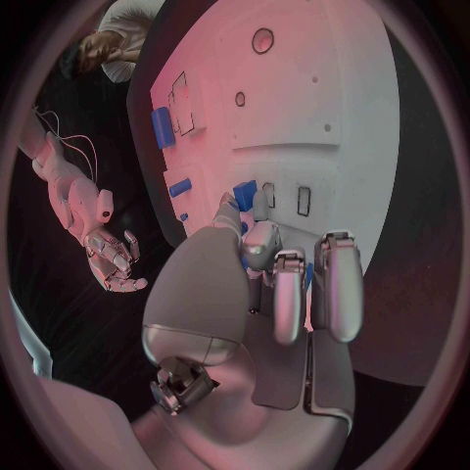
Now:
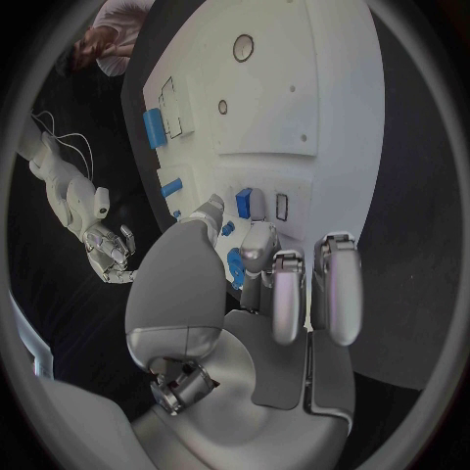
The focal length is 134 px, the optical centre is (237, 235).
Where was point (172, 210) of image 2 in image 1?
[179, 213]
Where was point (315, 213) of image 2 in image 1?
[338, 207]
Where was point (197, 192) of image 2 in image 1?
[207, 192]
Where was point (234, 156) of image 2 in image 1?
[251, 150]
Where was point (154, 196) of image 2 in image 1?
[158, 200]
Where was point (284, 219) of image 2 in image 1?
[306, 214]
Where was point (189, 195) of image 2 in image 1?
[198, 195]
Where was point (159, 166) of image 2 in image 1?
[165, 169]
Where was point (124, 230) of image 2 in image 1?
[128, 235]
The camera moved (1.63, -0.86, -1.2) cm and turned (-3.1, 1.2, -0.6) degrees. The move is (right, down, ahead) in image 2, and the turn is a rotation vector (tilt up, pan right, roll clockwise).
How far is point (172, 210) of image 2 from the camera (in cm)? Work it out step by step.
In image 1: (179, 213)
Lens distortion: too large to triangulate
Depth ≈ 30.3 cm
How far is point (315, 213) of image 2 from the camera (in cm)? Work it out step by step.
In image 1: (338, 207)
Lens distortion: too large to triangulate
Depth ≈ 11.4 cm
